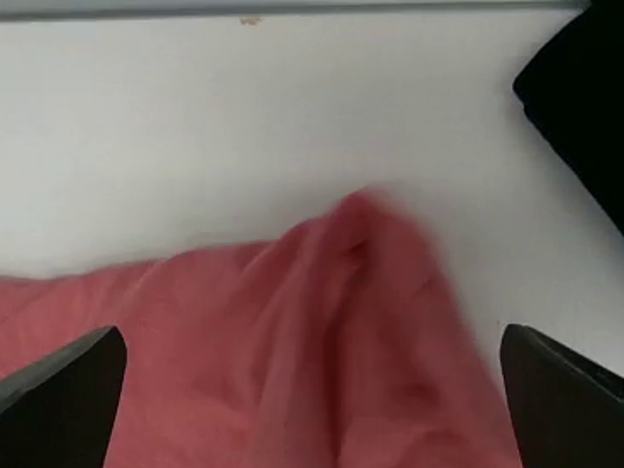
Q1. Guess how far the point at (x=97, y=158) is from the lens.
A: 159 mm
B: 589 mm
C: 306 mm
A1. C

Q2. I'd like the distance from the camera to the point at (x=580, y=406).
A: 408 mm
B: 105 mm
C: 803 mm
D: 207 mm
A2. B

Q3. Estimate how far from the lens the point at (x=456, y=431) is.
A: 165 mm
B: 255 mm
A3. B

